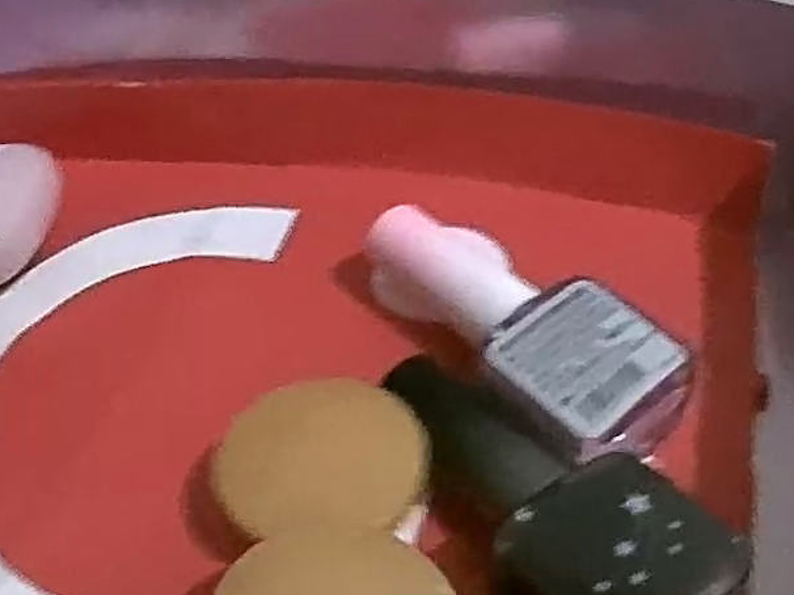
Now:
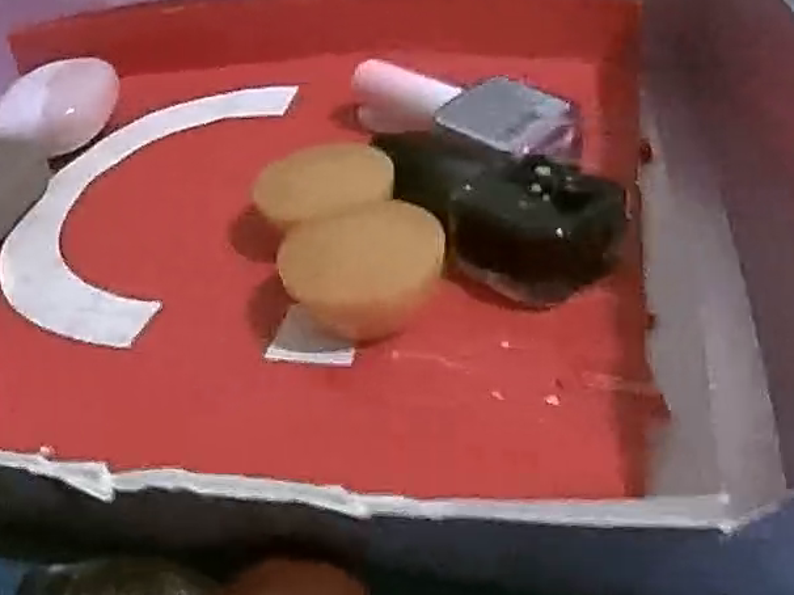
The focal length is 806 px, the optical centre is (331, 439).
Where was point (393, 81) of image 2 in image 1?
[428, 250]
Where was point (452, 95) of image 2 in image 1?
[513, 299]
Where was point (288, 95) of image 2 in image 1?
[283, 224]
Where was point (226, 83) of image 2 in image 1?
[203, 193]
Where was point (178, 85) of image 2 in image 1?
[141, 189]
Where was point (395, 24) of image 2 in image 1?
[432, 131]
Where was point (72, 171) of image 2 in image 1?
out of view
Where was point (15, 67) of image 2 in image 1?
out of view
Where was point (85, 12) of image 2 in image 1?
[35, 71]
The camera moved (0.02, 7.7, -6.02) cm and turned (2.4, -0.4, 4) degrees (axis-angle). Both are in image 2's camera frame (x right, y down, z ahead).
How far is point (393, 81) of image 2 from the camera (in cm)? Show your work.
In image 1: (428, 250)
Lens distortion: too large to triangulate
Estimated depth: about 23.2 cm
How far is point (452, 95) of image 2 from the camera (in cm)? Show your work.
In image 1: (513, 299)
Lens distortion: too large to triangulate
Estimated depth: about 22.0 cm
